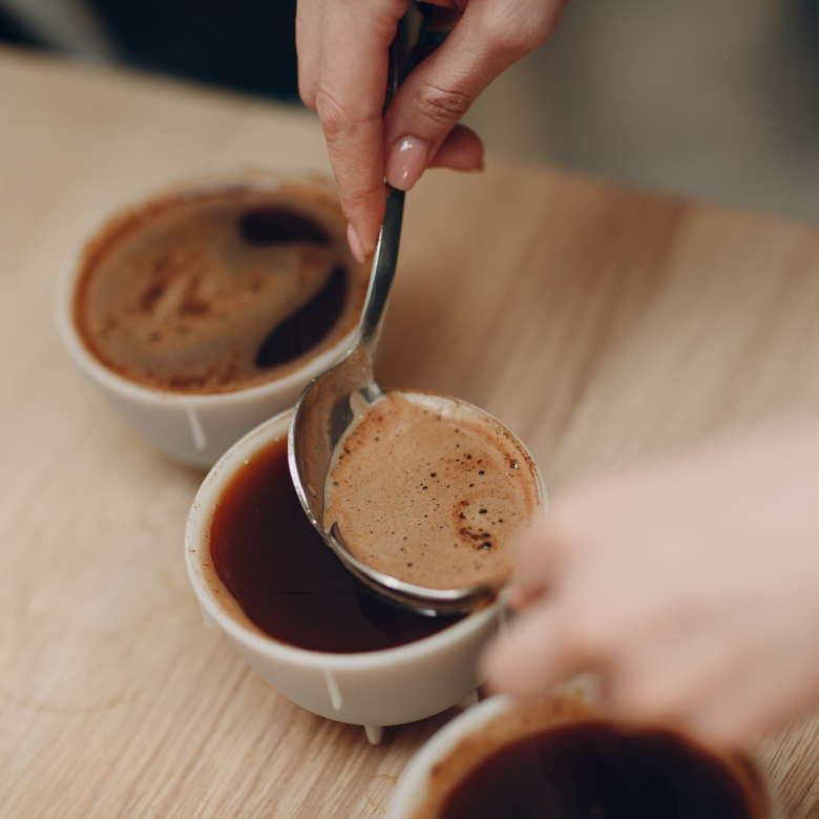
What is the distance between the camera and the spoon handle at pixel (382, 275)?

358 mm or so.

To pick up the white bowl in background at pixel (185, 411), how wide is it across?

Something like 82 mm.

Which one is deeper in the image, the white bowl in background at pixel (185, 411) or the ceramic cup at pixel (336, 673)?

It would be the white bowl in background.

